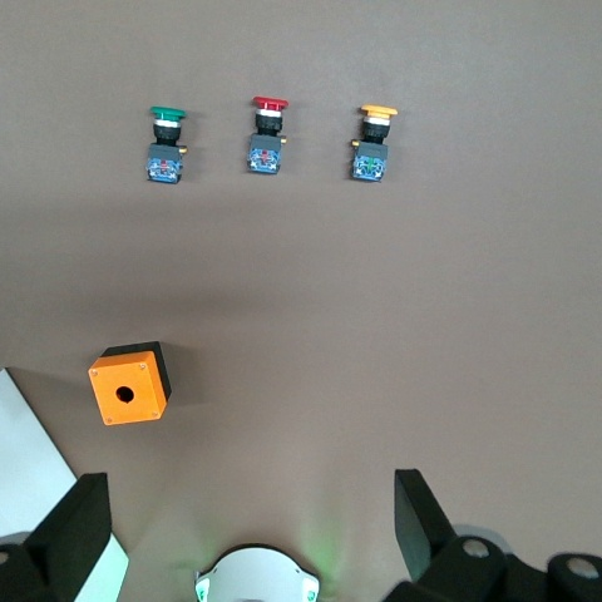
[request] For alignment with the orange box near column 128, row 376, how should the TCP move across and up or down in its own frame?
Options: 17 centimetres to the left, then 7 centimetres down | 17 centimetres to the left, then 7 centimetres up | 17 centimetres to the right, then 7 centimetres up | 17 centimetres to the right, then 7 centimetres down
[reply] 17 centimetres to the left, then 7 centimetres down
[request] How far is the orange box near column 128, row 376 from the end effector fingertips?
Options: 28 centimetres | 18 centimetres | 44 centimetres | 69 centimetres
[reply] 44 centimetres
